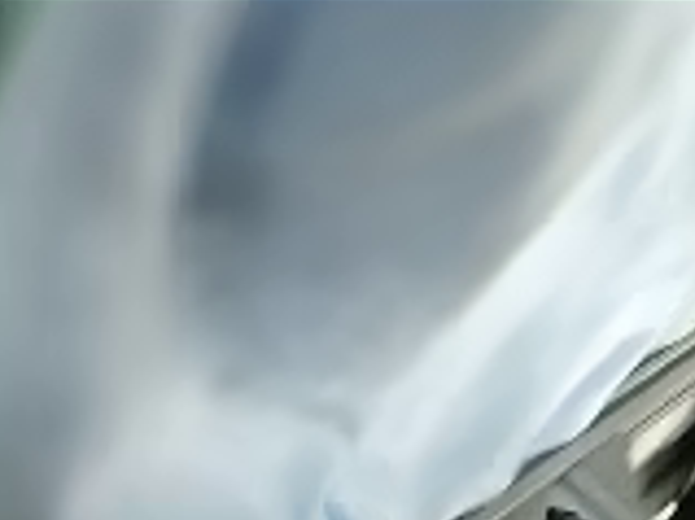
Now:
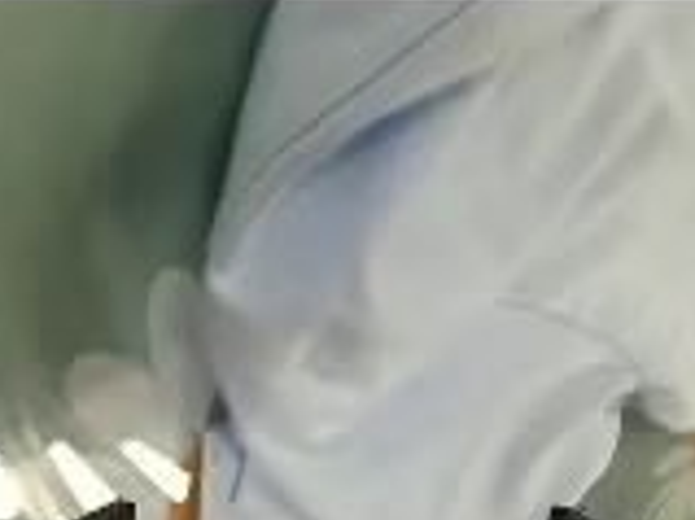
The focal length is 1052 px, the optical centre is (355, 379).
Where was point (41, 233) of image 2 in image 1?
out of view
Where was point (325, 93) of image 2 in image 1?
out of view
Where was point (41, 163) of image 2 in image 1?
out of view
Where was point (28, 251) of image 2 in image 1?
out of view
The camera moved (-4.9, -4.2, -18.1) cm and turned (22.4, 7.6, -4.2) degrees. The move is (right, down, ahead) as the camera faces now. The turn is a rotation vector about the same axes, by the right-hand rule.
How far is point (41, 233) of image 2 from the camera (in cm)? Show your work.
In image 1: out of view, so can't triangulate
Estimated depth ≈ 17.1 cm
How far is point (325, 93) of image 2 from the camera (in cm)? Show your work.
In image 1: out of view, so can't triangulate
Estimated depth ≈ 19.6 cm
